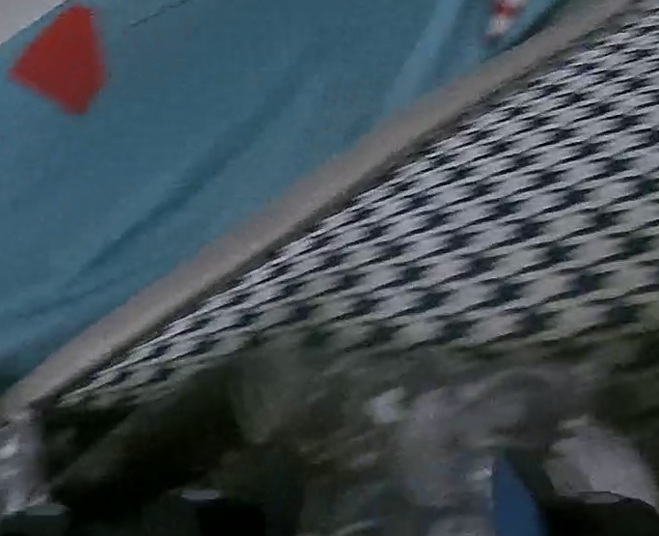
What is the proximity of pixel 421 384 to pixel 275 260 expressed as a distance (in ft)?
0.468

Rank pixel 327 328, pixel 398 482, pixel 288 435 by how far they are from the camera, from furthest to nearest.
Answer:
pixel 327 328
pixel 288 435
pixel 398 482

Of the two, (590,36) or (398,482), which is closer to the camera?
(398,482)

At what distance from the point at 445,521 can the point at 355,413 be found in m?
0.064

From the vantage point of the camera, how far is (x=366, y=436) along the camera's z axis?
24.3 centimetres

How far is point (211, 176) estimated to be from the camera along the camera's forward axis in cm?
39.7

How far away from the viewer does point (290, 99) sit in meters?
0.397

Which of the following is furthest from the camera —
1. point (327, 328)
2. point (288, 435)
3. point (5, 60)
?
point (5, 60)

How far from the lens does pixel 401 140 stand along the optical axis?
386 millimetres

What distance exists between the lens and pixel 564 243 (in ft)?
0.887

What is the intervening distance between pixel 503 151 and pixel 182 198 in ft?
0.579

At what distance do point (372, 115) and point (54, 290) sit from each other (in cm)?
20.8

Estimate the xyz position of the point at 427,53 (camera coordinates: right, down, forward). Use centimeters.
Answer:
(5.6, -12.5, 40.3)

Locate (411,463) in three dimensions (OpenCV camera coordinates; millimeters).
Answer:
(26, 63, 224)

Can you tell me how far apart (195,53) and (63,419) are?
8.64 inches

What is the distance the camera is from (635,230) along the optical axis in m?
0.256

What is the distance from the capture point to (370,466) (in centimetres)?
23.2

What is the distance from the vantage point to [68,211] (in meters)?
0.388

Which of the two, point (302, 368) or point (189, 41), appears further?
point (189, 41)

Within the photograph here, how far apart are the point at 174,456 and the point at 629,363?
0.160 metres

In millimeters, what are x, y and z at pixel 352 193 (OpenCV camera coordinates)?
(12, -39, 379)

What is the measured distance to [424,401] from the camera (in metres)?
0.242

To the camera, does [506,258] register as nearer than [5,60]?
Yes
